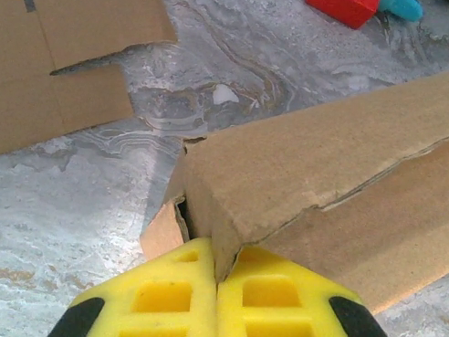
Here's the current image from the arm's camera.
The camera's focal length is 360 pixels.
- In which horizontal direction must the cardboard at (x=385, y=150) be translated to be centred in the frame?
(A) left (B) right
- A
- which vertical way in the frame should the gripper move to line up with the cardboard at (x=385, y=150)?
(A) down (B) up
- B
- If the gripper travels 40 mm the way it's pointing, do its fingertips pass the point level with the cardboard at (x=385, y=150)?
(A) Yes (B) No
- A
